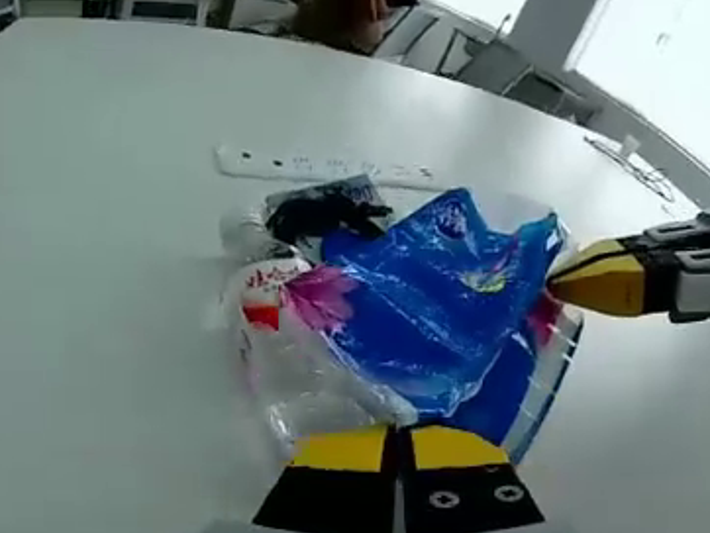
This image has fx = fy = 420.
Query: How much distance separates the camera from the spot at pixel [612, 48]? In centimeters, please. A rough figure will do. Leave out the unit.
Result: 208
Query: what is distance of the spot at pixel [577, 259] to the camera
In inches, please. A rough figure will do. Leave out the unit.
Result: 8
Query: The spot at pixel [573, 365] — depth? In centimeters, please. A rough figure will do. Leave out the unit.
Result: 32
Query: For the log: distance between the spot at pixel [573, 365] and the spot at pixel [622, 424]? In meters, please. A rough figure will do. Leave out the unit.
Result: 0.07
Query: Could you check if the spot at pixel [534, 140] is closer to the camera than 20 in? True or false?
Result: False
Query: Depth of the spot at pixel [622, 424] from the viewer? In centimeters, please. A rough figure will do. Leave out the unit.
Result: 28
